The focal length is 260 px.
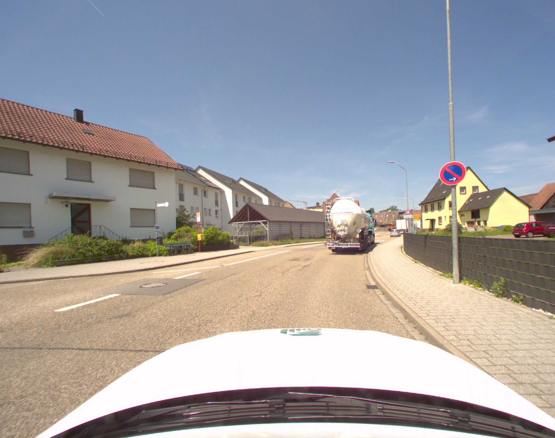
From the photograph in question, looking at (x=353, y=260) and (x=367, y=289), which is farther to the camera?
(x=353, y=260)

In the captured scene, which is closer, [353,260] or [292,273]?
[292,273]

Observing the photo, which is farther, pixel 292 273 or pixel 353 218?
pixel 353 218

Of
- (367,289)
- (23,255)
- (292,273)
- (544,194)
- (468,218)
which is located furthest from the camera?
(544,194)

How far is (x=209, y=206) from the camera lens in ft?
128

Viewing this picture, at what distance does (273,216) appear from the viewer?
3011cm

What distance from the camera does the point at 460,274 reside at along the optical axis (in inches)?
255

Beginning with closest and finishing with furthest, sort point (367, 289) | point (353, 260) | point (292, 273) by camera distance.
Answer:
1. point (367, 289)
2. point (292, 273)
3. point (353, 260)

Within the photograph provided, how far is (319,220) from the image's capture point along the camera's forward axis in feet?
131

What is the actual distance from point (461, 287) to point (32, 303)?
32.1 feet

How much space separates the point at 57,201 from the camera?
15.6m

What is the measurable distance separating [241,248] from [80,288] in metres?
16.2

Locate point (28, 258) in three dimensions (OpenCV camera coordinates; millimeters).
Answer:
(-12448, 2019, 13865)

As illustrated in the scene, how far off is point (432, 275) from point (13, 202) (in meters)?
19.6

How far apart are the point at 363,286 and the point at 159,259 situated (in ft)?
38.5

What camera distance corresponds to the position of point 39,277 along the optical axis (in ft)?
31.2

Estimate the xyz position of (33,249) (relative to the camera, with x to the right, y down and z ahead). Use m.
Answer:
(-12.87, 1.63, 14.64)

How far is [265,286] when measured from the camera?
283 inches

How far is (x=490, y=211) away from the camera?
3831 cm

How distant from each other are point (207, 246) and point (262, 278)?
1215 centimetres

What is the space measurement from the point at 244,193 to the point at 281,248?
76.9ft

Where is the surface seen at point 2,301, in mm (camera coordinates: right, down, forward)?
(-6263, 1879, 6312)

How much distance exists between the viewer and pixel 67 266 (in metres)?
12.2
